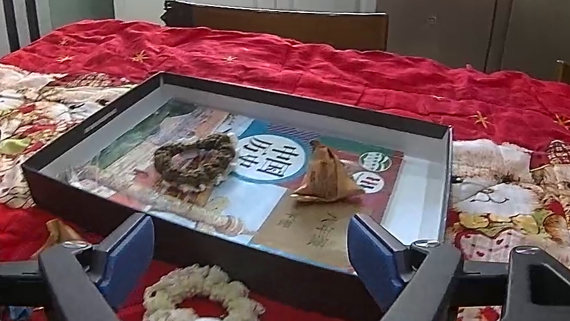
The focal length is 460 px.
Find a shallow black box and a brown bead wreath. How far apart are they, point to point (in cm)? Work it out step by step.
Shallow black box: at (299, 100), depth ≈ 45.5 cm
Brown bead wreath: at (193, 163), depth ≈ 38.2 cm
Offset in the image plane ≈ 11.0 cm
Depth offset = 45.5 - 38.2 = 7.3 cm
Distance = √(offset in the image plane² + depth offset²) = √(11.0² + 7.3²) = 13.2 cm
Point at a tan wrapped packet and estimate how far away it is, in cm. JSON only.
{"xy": [324, 180], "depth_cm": 34.5}
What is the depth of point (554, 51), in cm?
121.8
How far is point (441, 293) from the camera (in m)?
0.071
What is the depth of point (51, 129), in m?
0.462
